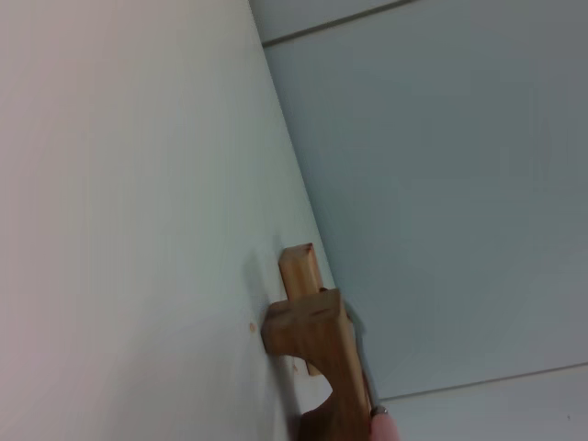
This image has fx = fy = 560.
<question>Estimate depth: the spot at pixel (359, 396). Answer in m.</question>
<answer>roughly 0.190 m</answer>
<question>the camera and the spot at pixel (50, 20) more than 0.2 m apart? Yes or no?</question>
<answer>no</answer>
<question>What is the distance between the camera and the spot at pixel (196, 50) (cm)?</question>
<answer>roughly 20.7 cm</answer>
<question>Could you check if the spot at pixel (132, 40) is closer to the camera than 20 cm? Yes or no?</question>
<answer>yes</answer>
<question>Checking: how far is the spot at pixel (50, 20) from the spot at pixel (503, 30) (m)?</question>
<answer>roughly 0.394 m</answer>
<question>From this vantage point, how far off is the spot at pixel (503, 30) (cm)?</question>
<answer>roughly 42.3 cm</answer>
